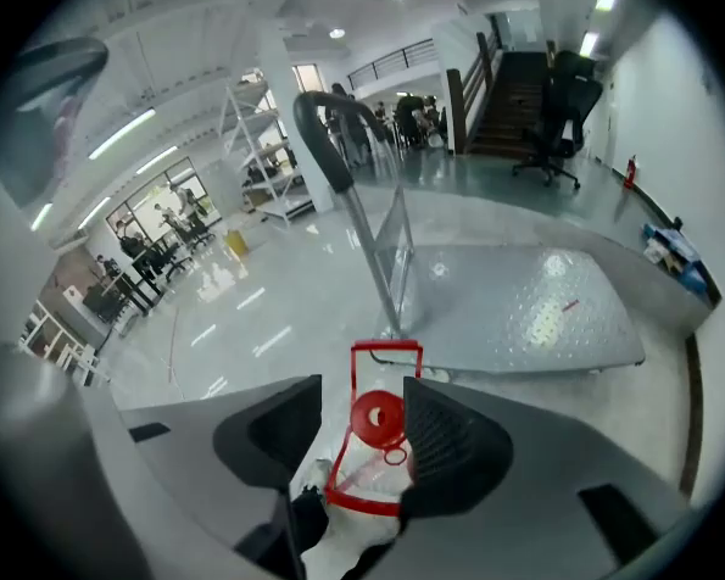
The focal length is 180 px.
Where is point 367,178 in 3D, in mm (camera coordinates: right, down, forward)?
(56, -1321, 1989)

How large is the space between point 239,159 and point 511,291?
21.271ft

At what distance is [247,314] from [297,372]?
0.658 metres

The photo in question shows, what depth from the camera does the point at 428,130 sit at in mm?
3185

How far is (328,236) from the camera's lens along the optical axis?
1659 mm

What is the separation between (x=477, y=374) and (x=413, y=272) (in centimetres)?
47.6

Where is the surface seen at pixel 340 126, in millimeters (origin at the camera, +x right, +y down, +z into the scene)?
(-383, -2827, 2552)

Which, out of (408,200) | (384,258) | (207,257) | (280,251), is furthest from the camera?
(207,257)

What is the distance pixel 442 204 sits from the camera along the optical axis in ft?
3.939

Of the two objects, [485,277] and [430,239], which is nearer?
[485,277]

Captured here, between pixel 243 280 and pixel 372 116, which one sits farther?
pixel 243 280

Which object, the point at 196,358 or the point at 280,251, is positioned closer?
the point at 196,358

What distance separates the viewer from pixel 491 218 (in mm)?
989

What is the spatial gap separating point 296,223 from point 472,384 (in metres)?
2.377

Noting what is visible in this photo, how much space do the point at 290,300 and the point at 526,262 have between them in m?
1.299

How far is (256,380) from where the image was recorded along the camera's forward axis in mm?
772

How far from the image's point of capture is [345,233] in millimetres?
1629

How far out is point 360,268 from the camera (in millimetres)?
1187

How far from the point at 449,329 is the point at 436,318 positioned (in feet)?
0.191

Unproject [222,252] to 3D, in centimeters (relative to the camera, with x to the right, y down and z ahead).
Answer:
(-208.3, -55.0, 234.0)

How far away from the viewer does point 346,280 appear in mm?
1131

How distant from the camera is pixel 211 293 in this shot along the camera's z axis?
1.547 m

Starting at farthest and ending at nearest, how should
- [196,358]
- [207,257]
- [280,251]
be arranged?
1. [207,257]
2. [280,251]
3. [196,358]
